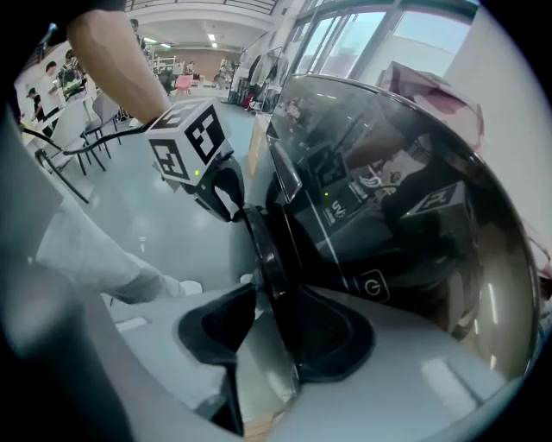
Estimate depth: pixel (205, 142). (Unit: inches)
Answer:
Around 5.1 inches
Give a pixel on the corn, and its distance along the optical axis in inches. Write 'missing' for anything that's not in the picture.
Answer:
missing
How far does the power symbol lie from the point of view of this shot? (Unit: inches)
Write 'missing' for anything that's not in the picture.
Answer:
Around 2.4 inches
